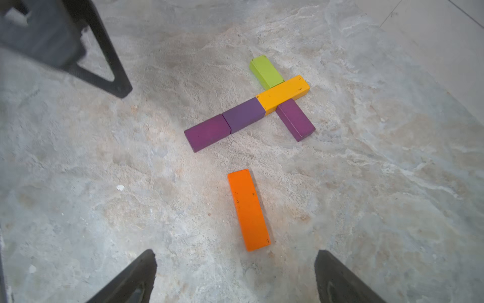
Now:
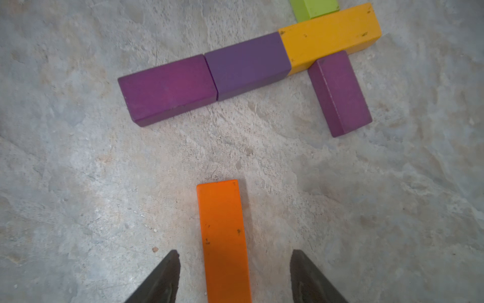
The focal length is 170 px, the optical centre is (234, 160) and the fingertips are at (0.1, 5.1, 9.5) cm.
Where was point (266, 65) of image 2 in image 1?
[252, 112]
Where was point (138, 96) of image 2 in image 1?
[195, 137]
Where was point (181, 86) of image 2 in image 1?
[213, 129]
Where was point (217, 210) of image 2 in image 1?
[239, 184]
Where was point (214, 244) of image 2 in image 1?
[241, 202]
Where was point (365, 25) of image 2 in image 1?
[300, 85]
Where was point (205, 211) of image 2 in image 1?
[233, 186]
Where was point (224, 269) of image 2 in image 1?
[249, 215]
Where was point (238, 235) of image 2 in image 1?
[253, 196]
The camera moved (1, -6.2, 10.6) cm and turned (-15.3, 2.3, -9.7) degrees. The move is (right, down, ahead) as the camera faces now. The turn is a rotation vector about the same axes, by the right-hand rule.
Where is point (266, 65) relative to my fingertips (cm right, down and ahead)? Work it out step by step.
Same point in image 1: (252, 112)
Lens distortion: small
Corrected for the turn = (252, 112) rotated by (15.3, -2.3, 9.7) degrees = (260, 62)
Disparity in x = 260 - 266 = -6 px, too small to triangulate
Estimated depth ≈ 13.3 cm
Right of the camera ≈ 2.5 cm
Down from the camera ≈ -6.9 cm
From the fingertips = (right, down, depth) - fingertips = (2.5, -6.9, 13.3) - (0.1, 5.1, 9.5) = (2.4, -12.0, 3.8) cm
Would closing now pinch that exact spot? no
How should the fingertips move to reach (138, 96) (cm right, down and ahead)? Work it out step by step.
Same point in image 1: (195, 137)
Lens distortion: small
Corrected for the turn = (195, 137) rotated by (15.3, -2.3, 9.7) degrees = (193, 80)
Disparity in x = 193 - 138 = 55 px
Pixels from centre = 193 - 234 = -41 px
Depth = (focal length × move right - pixels from centre × move ahead) / disparity = (170 × 1 - (-41) × 10.6) / 55 = (170 - (-434.6)) / 55 = 604.6 / 55 = 11.0 cm
Right of the camera ≈ -6.2 cm
Down from the camera ≈ -3.8 cm
From the fingertips = (right, down, depth) - fingertips = (-6.2, -3.8, 11.0) - (0.1, 5.1, 9.5) = (-6.3, -8.9, 1.5) cm
Would closing now pinch that exact spot? no
